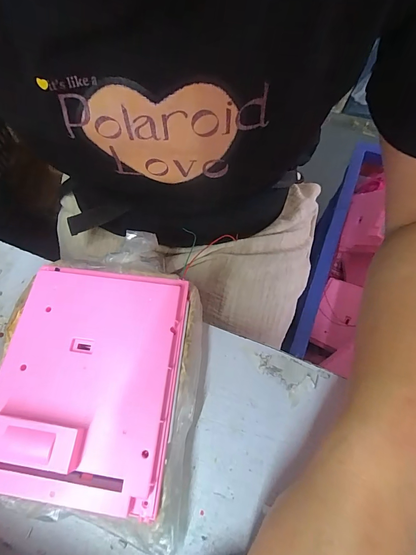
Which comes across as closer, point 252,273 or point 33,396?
point 33,396

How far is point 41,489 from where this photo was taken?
19.4 cm

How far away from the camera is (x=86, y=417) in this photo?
0.689ft

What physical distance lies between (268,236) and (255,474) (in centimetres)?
24.6

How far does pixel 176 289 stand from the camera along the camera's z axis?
0.25 m

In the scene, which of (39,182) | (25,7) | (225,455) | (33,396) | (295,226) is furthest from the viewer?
(39,182)

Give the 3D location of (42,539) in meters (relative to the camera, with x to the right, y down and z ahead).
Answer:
(-0.123, 0.191, 0.234)

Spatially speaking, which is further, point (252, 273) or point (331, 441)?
point (252, 273)

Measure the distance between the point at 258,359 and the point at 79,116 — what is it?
0.778ft

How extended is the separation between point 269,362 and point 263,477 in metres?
0.09

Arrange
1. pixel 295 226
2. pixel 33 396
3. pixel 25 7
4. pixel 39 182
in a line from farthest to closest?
pixel 39 182 > pixel 295 226 > pixel 33 396 > pixel 25 7

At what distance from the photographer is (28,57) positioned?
6.69 inches

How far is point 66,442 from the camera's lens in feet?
0.67

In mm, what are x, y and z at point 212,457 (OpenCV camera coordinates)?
(2, 140, 260)

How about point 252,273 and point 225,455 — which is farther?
point 252,273

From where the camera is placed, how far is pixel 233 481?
0.835 ft

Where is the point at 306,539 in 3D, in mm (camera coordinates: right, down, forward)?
(48, 130, 173)

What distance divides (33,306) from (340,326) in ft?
1.72

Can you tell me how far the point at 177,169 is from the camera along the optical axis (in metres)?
0.24

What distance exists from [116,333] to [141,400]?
0.164 ft

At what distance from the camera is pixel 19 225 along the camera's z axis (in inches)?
33.61

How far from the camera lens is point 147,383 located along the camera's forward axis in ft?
0.73
